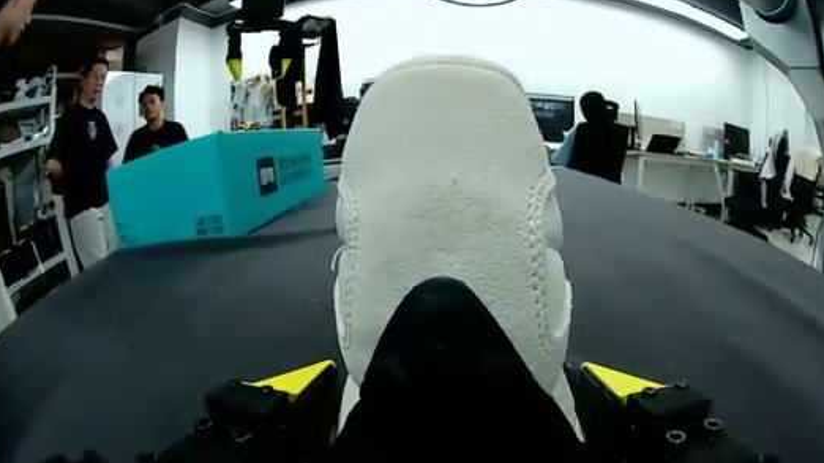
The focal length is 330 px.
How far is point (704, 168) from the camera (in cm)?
321.8
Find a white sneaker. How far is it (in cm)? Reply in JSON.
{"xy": [447, 179], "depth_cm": 7.1}
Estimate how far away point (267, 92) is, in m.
2.758
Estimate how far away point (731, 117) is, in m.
3.077
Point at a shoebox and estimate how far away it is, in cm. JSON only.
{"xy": [221, 184], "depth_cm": 32.5}
